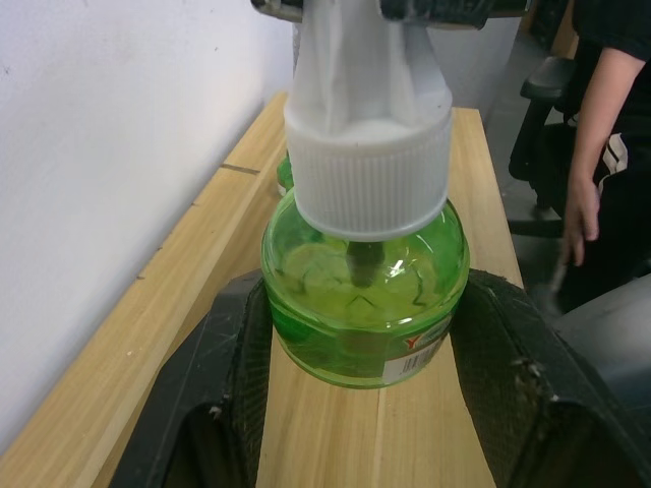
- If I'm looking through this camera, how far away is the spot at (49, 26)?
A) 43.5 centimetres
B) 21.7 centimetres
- B
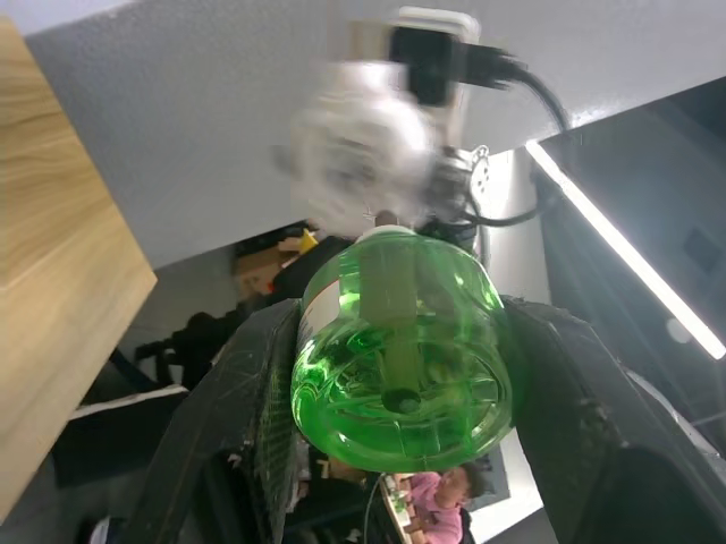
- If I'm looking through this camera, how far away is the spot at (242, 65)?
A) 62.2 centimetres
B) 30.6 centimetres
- A
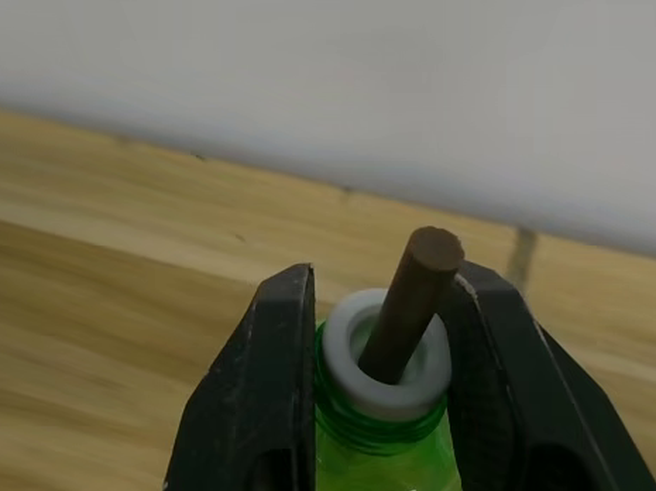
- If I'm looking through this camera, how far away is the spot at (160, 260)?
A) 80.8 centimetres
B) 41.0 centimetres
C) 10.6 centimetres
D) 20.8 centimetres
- D
